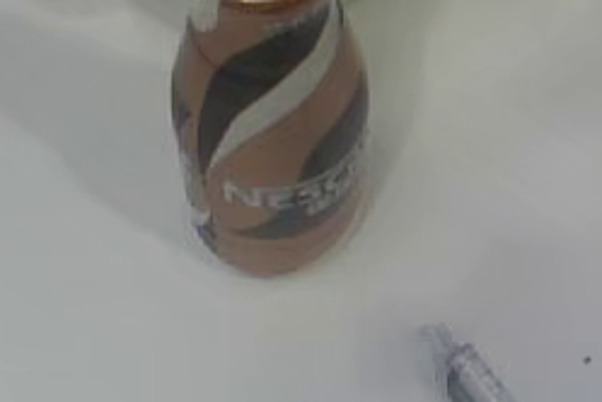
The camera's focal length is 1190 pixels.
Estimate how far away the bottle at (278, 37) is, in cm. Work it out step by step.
Actual size ≈ 4.3 cm
Edge pixels: (184, 37), (351, 37)
Apparent size = 351 − 184 = 167 px
Depth = focal length × actual size ÷ apparent size = 1190 × 4.3 ÷ 167 = 30.6 cm
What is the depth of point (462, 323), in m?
0.392
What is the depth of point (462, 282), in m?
0.398
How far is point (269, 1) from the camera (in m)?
0.275
